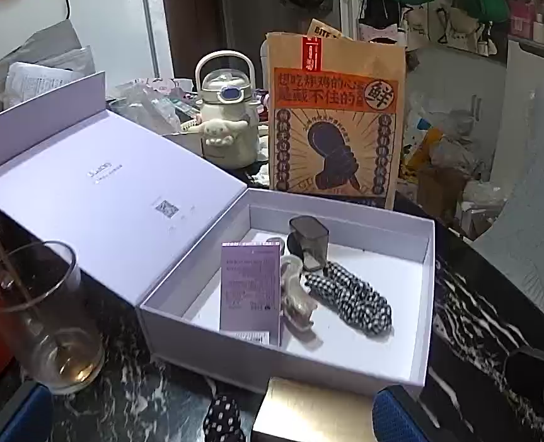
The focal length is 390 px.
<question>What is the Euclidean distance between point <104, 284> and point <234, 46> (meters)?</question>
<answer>Measured point to point, point <104, 284> and point <234, 46> are 3.804 metres apart.</answer>
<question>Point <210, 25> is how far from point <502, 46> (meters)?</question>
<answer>As the crow flies, point <502, 46> to point <210, 25> is 2.768 metres.</answer>
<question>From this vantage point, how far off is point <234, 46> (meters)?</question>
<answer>The photo places point <234, 46> at a depth of 3.621 metres.</answer>
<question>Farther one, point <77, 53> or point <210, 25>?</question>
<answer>When point <77, 53> and point <210, 25> are compared by camera distance, the farther is point <210, 25>.</answer>
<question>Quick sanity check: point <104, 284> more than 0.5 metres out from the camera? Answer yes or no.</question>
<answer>no</answer>
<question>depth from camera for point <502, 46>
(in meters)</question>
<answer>The camera is separated from point <502, 46> by 2.067 metres.</answer>
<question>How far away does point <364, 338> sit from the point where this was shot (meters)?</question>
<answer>In camera coordinates, point <364, 338> has a depth of 0.326 metres.</answer>
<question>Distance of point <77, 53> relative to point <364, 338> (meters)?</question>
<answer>Point <77, 53> lies at a distance from point <364, 338> of about 0.610 metres.</answer>
